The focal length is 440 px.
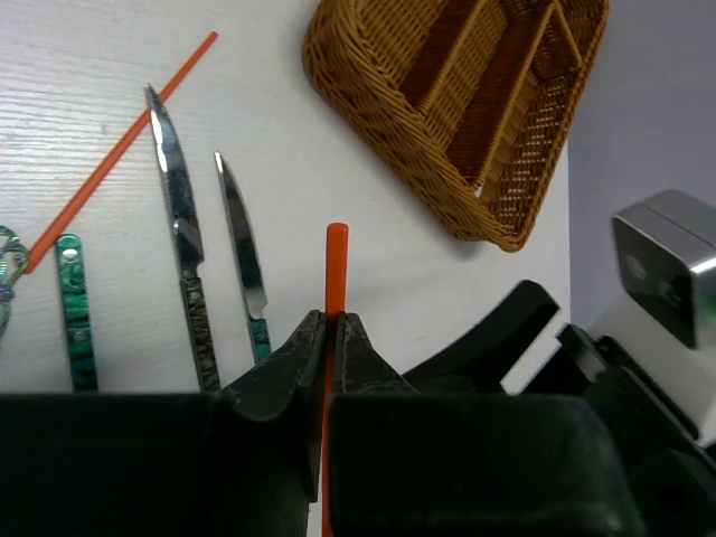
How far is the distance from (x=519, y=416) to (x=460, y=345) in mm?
169

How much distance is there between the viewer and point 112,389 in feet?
0.862

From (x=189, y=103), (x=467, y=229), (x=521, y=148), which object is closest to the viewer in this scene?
(x=189, y=103)

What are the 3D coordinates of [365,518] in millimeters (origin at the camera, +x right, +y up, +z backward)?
(1, -17, -30)

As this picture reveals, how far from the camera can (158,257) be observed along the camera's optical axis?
27.5 centimetres

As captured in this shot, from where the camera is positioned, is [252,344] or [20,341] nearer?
[20,341]

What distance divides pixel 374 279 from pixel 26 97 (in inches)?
10.80

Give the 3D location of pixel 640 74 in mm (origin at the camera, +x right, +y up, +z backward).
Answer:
(403, 275, -601)

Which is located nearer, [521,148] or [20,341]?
[20,341]

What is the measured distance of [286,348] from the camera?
107mm

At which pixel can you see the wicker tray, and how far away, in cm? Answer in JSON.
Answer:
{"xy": [369, 73], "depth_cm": 30.1}

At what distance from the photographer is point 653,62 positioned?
0.588m

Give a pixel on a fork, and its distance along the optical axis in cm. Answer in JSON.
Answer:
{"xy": [74, 324], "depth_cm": 24.1}

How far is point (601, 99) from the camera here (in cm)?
64.1

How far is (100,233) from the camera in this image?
9.97 inches

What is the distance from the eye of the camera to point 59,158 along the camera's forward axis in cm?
23.8

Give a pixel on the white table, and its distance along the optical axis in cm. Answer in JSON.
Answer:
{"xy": [292, 147], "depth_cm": 33.4}

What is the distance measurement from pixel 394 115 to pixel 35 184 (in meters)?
0.234

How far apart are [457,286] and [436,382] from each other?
0.999 ft

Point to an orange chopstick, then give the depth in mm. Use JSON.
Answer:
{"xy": [337, 263], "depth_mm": 138}

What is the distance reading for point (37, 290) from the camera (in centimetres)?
23.5
